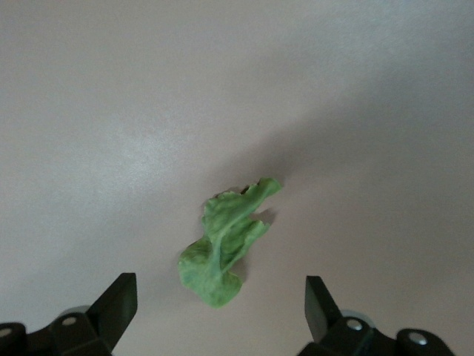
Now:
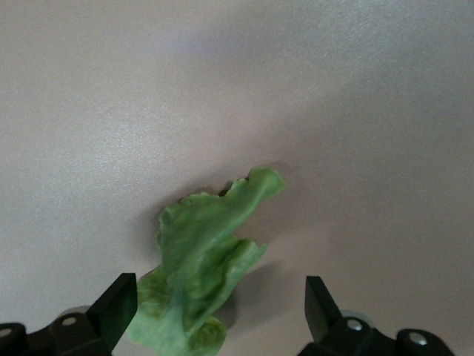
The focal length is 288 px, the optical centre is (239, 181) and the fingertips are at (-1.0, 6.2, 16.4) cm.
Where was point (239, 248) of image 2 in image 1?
[252, 225]
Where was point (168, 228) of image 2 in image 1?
[210, 211]
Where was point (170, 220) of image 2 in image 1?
[212, 207]
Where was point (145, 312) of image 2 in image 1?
[195, 262]
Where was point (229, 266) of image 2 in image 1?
[246, 235]
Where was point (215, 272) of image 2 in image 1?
[237, 239]
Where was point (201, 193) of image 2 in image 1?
[230, 192]
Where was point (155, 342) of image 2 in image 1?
[201, 279]
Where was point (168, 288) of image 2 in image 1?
[211, 245]
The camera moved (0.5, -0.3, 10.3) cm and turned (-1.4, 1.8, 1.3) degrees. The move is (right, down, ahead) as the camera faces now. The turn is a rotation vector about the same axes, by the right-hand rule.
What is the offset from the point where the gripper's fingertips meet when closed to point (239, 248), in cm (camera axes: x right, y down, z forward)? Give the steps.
Match in image 1: (252, 225)
Lens distortion: small
Corrected for the turn = (252, 225) rotated by (1.4, -1.8, -1.3) degrees = (244, 218)
Disparity in y = 218 − 248 = -30 px
Pixels from centre = 218 − 181 = 37 px
Depth = (focal length × move down − pixels from centre × move ahead) / disparity = (288 × (-0.3) − 37 × 10.3) / (-30) = (-86.4 − 381.1) / (-30) = -467.5 / (-30) = 15.6 cm
Right of the camera = (x − centre x) × depth / focal length = (239 − 239) × 15.6 / 288 = 0.0 cm
Down from the camera = (y − centre y) × depth / focal length = (248 − 181) × 15.6 / 288 = 3.6 cm
Offset = (right, down, depth) − fingertips = (0.0, 3.6, 15.6) − (-1.0, 6.2, 16.4) = (1.0, -2.6, -0.8) cm
Between the fingers? no
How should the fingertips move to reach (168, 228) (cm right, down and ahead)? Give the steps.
Match in image 1: (210, 211)
Lens distortion: small
Corrected for the turn = (210, 211) rotated by (1.4, -1.8, -1.3) degrees = (202, 205)
Disparity in x = 202 − 168 = 34 px
Pixels from centre = 202 − 239 = -37 px
Depth = (focal length × move right − pixels from centre × move ahead) / disparity = (288 × 0.5 − (-37) × 10.3) / 34 = (144 − (-381.1)) / 34 = 525.1 / 34 = 15.4 cm
Right of the camera = (x − centre x) × depth / focal length = (168 − 239) × 15.4 / 288 = -3.8 cm
Down from the camera = (y − centre y) × depth / focal length = (228 − 181) × 15.4 / 288 = 2.5 cm
Offset = (right, down, depth) − fingertips = (-3.8, 2.5, 15.4) − (-1.0, 6.2, 16.4) = (-2.8, -3.7, -1.0) cm
Between the fingers? no
